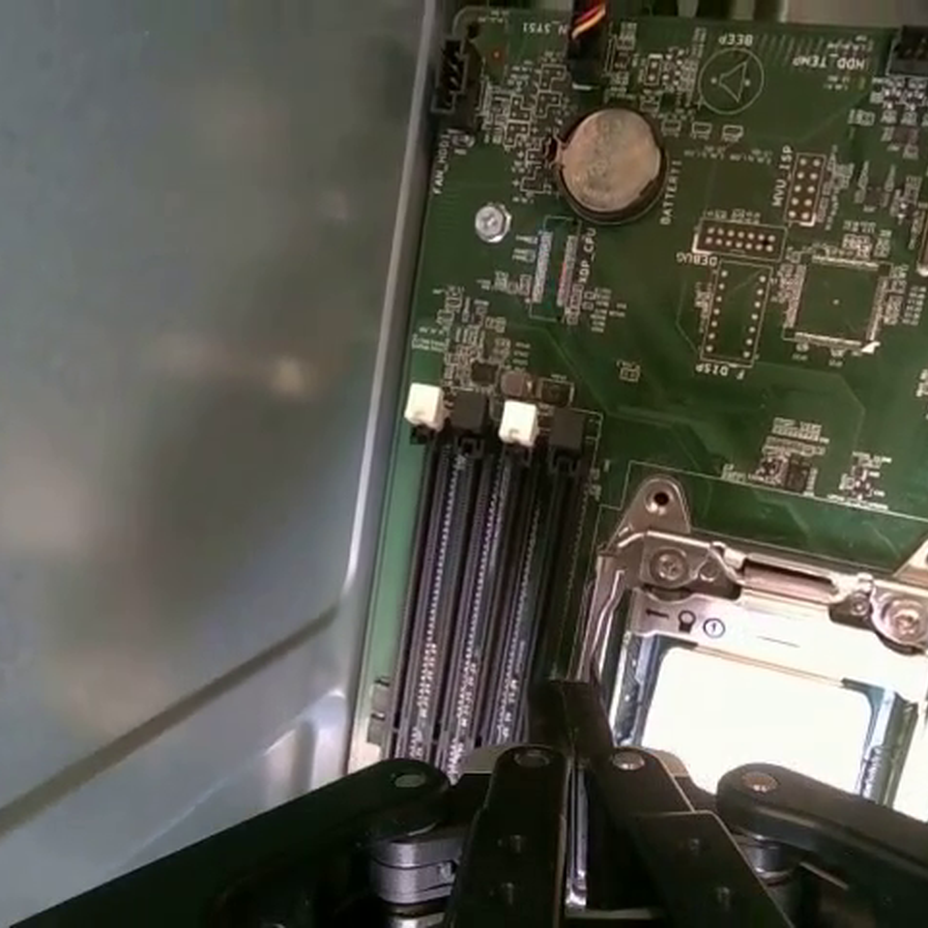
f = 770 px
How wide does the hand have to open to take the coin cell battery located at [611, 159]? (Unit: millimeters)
21
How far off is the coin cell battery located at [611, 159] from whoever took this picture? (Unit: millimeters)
151
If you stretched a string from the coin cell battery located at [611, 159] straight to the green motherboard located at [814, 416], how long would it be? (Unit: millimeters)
65
